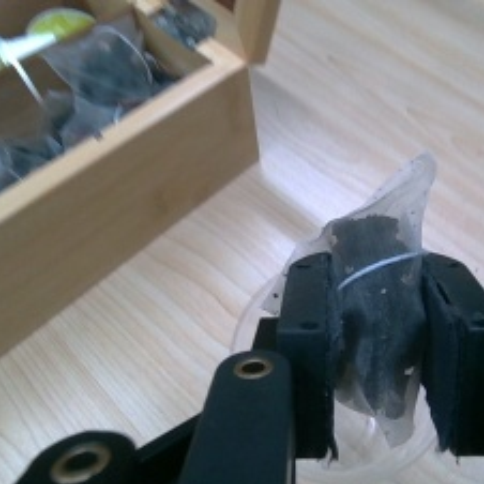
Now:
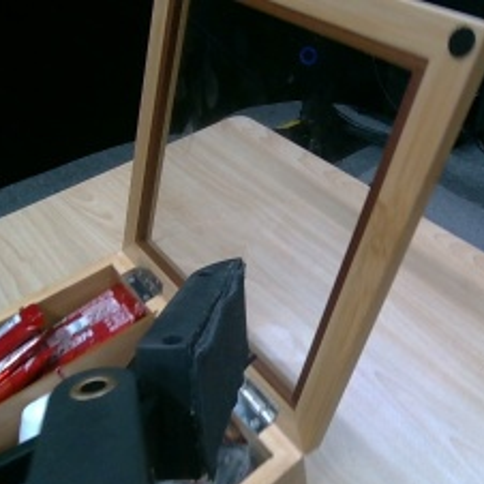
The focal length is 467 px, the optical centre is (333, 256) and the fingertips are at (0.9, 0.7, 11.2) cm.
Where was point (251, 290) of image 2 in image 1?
out of view
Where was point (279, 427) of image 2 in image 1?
[218, 40]
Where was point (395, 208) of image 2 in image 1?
out of view
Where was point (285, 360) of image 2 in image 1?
out of view
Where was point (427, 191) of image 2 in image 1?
out of view
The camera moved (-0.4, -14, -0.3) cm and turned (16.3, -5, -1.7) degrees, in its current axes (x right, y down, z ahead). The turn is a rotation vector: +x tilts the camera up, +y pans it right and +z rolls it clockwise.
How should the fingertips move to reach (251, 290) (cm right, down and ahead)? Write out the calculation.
Match in image 1: out of view, so can't triangulate
Estimated depth ≈ 28.4 cm
Right of the camera = (x - centre x) × depth / focal length = (251 - 333) × 28.4 / 467 = -5.0 cm
Down from the camera = (y - centre y) × depth / focal length = (290 - 256) × 28.4 / 467 = 2.1 cm
From the fingertips = (right, down, depth) - fingertips = (-5.0, 2.1, 28.4) - (0.9, 0.7, 11.2) = (-5.9, 1.4, 17.2) cm
Between the fingers? no
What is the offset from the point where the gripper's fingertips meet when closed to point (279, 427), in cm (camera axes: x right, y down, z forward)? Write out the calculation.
Match in image 1: (218, 40)
Lens distortion: small
Corrected for the turn = (218, 40) rotated by (-16.3, 5, 1.7) degrees = (272, 186)
Shift in y = 186 - 427 = -241 px
Pixels from centre = 186 - 256 = -70 px
Depth = (focal length × move down - pixels from centre × move ahead) / shift = (467 × (-14) - (-70) × (-0.3)) / (-241) = (-6538 - 21) / (-241) = -6559 / (-241) = 27.2 cm
Right of the camera = (x - centre x) × depth / focal length = (279 - 333) × 27.2 / 467 = -3.1 cm
Down from the camera = (y - centre y) × depth / focal length = (427 - 256) × 27.2 / 467 = 10.0 cm
From the fingertips = (right, down, depth) - fingertips = (-3.1, 10.0, 27.2) - (0.9, 0.7, 11.2) = (-4.0, 9.3, 16.0) cm
Between the fingers? no
